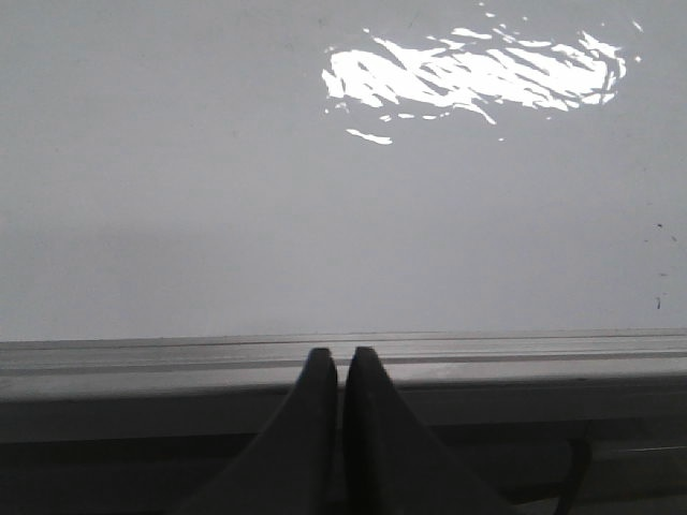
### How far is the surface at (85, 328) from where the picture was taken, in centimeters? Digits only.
17.9

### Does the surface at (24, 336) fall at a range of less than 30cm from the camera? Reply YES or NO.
YES

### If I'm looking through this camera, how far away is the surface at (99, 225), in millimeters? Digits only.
184

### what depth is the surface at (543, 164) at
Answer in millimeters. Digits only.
210

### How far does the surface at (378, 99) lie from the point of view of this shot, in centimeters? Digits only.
20.8

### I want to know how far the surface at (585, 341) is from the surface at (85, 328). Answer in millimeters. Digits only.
177

